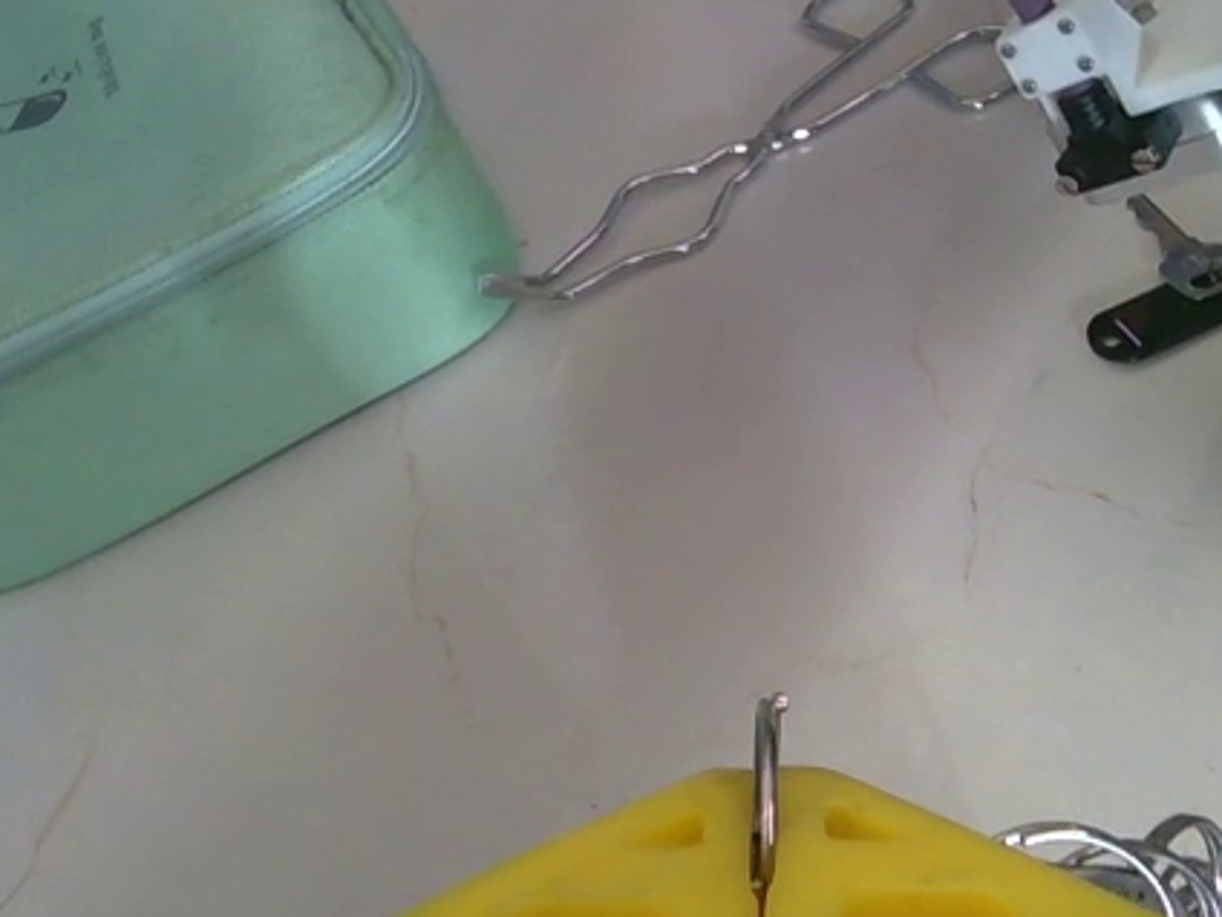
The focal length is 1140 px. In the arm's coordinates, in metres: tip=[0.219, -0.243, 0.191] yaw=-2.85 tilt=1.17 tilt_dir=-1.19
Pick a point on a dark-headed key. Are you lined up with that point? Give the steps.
Dark-headed key: at (1157, 324)
Going straight down, the gripper lands: below the picture
Error right in the picture ≈ 0.086 m
Error up in the picture ≈ 0.203 m
Picture right, in the arm's axes = (cos(yaw), sin(yaw)) = (cos(-2.85), sin(-2.85)) = (-0.958, -0.287)
Picture up, in the arm's axes = (-sin(yaw), cos(yaw)) = (0.287, -0.958)
Move = error right × picture right + error up × picture up = 0.086 × (-0.958, -0.287) + 0.203 × (0.287, -0.958) = (-0.024, -0.219) m
Target = tip + move = (0.219, -0.243) + (-0.024, -0.219) = (0.195, -0.462) m
Length of the move = √((-0.024)² + (-0.219)²) = 0.220 m
Lined up (within 0.02 m)? 0.220 ≥ 0.02, so no
